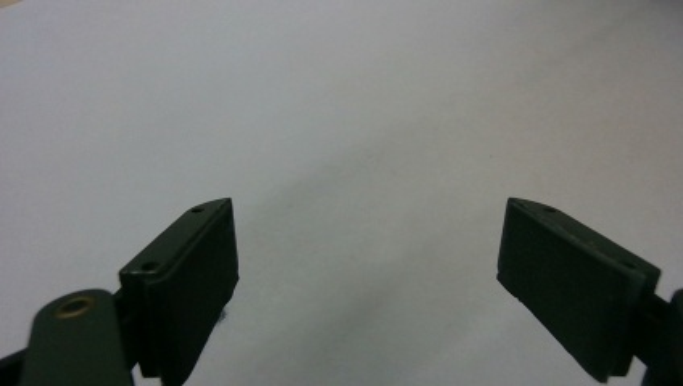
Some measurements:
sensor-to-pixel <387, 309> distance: 15 centimetres.
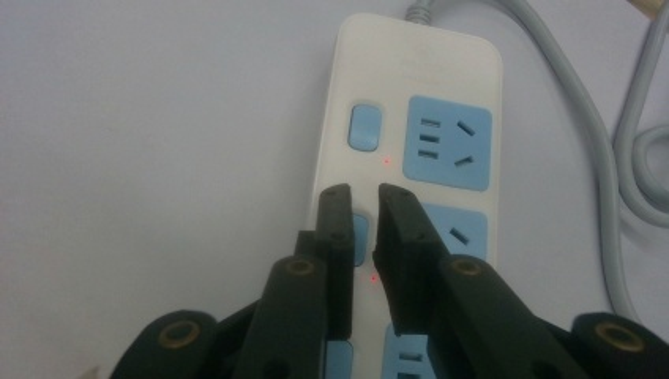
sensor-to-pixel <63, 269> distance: 13 centimetres.
